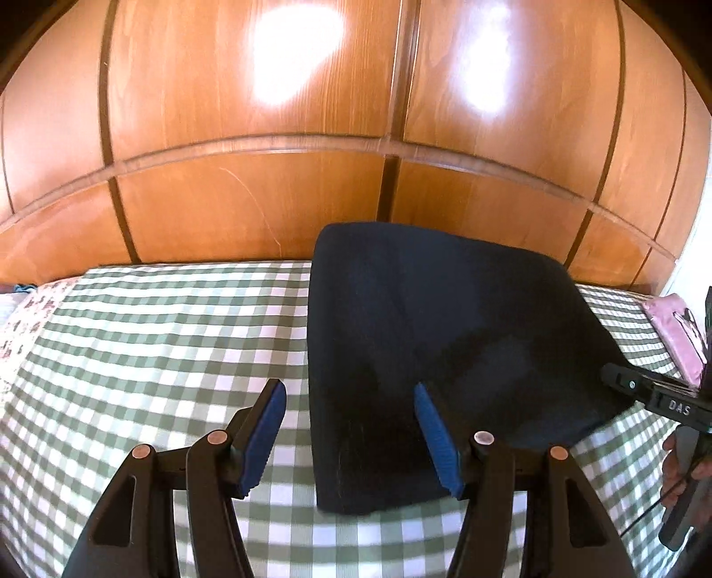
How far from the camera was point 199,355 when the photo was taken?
0.717 feet

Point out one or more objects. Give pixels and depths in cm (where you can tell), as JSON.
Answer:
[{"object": "wooden panelled wardrobe", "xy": [356, 134], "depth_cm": 25.3}, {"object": "green-and-white checked bed cover", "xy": [156, 338], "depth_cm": 22.4}, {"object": "dark navy pants", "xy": [436, 338], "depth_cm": 18.6}, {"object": "floral pillow", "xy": [27, 325]}]

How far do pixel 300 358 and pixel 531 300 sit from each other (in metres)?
0.219

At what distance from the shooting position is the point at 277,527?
0.127m

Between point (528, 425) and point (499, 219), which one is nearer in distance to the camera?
point (528, 425)

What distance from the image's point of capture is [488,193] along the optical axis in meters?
0.305

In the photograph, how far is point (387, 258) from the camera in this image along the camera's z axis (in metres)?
0.223

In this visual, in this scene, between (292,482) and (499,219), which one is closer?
(292,482)

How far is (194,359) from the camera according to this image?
215 mm

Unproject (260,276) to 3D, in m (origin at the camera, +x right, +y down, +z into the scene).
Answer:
(-0.109, -0.035, 0.308)

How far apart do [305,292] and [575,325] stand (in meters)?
0.281

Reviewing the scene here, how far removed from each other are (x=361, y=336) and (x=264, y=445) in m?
0.101

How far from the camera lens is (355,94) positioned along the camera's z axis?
8.73 inches

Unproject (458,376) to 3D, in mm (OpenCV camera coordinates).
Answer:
(70, 47, 168)

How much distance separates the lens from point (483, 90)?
0.696ft

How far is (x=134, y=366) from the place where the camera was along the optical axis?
196 millimetres

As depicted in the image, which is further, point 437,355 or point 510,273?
point 510,273

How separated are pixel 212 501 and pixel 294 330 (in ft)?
0.700
